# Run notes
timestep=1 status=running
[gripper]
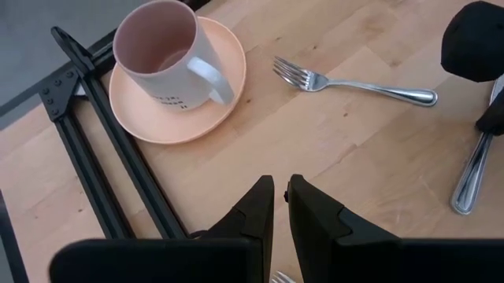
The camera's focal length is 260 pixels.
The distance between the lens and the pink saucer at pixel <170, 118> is 0.327 meters.
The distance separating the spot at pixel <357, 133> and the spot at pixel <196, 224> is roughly 0.210 meters.
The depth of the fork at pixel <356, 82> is 0.305 meters.
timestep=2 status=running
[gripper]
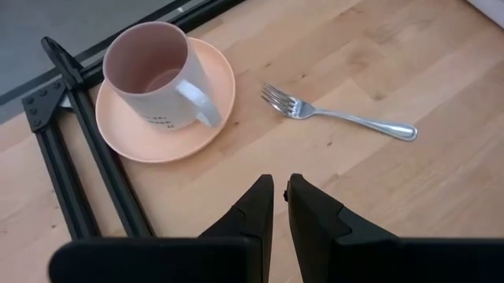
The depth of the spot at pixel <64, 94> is 0.349 meters.
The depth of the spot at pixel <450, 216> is 0.266 meters.
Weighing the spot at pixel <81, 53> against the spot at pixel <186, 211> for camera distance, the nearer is the spot at pixel <186, 211>.
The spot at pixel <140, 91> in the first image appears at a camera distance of 0.346 meters.
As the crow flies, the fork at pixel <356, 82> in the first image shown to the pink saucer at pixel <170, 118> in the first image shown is 0.233 meters.
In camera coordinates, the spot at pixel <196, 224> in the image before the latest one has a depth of 0.287 meters.
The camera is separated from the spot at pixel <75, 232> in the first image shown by 0.303 meters.
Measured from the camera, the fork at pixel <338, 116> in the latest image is 0.315 meters away.
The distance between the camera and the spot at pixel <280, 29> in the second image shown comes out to 0.374 meters.
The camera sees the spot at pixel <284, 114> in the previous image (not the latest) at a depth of 0.310 meters.
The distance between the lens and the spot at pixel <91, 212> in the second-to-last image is 0.310 meters.
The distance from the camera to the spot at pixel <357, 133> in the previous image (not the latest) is 0.290 meters.
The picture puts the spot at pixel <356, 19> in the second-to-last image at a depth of 0.334 meters.
